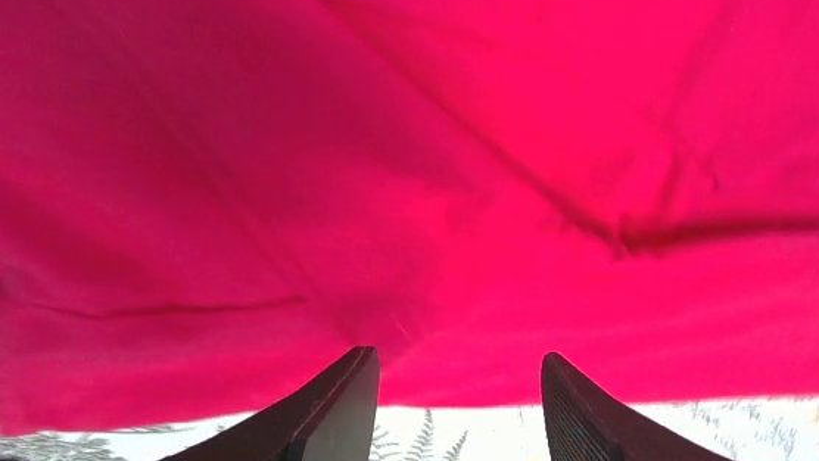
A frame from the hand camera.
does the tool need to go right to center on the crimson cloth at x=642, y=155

yes

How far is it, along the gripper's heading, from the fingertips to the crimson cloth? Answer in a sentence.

The axial distance from the jaws to the crimson cloth is 8.9 cm.

